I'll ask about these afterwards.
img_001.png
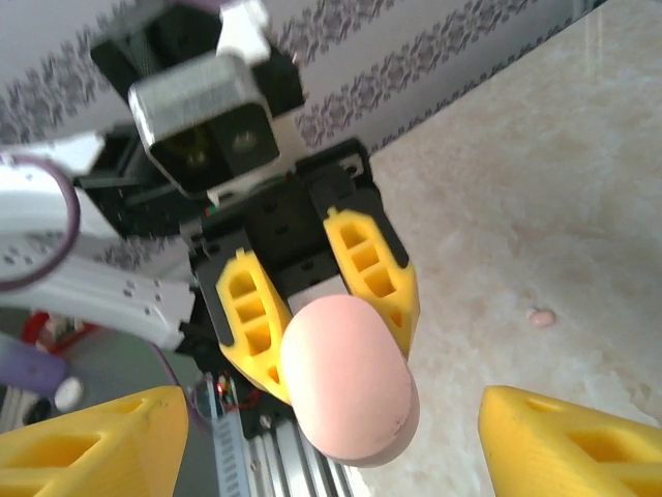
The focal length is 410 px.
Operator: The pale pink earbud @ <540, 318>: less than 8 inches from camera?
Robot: No
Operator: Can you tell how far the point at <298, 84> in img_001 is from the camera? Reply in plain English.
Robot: The z-distance from the camera to the point at <298, 84> in img_001 is 5.9 inches.
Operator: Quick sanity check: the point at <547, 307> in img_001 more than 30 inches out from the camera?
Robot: No
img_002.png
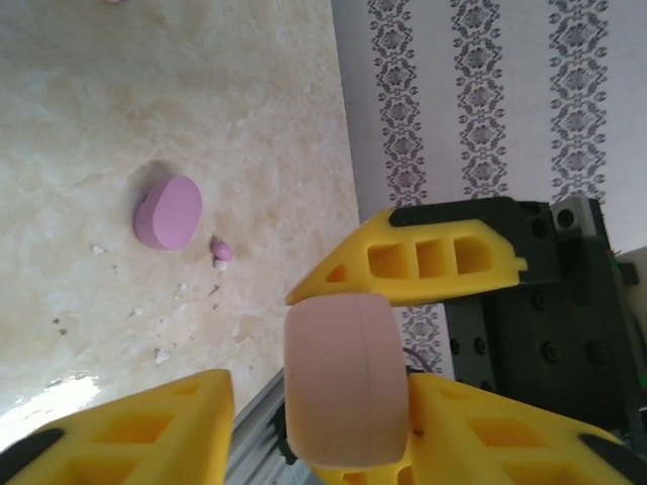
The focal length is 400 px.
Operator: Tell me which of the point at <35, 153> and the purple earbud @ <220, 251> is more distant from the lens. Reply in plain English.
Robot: Of the point at <35, 153> and the purple earbud @ <220, 251>, the more distant from the viewpoint is the purple earbud @ <220, 251>.
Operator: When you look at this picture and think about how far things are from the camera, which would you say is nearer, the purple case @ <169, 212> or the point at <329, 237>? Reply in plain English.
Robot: In the comparison between the purple case @ <169, 212> and the point at <329, 237>, the closer to the camera is the purple case @ <169, 212>.
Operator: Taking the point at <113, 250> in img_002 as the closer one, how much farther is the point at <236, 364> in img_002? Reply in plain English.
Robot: With the point at <113, 250> in img_002 set to zero depth, the point at <236, 364> in img_002 sits at 4.5 inches.
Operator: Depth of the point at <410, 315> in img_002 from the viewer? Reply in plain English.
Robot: From where the picture was taken, the point at <410, 315> in img_002 is about 30.9 inches away.
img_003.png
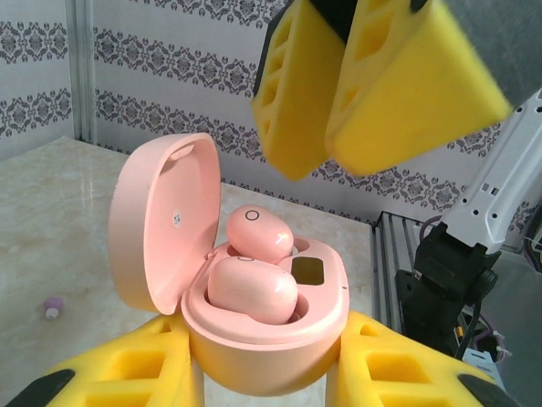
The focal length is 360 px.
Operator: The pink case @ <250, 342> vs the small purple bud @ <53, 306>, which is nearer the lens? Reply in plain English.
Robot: Measured from the camera, the closer of the pink case @ <250, 342> and the small purple bud @ <53, 306> is the pink case.
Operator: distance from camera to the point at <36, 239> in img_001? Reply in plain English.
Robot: The camera sees the point at <36, 239> in img_001 at a depth of 13.8 inches.
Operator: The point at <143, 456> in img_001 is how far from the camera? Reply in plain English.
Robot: The distance from the camera to the point at <143, 456> in img_001 is 2.9 inches.
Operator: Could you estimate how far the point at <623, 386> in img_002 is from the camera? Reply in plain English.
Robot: Along the camera's viewing axis, the point at <623, 386> in img_002 is 4.1 inches out.
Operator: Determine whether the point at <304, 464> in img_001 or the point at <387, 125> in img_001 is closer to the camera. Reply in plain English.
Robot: Of the point at <304, 464> in img_001 and the point at <387, 125> in img_001, the shallower in depth is the point at <304, 464> in img_001.
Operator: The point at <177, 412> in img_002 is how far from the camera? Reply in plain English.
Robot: From the lens, the point at <177, 412> in img_002 is about 2.8 inches away.
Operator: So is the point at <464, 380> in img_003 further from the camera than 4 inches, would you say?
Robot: No
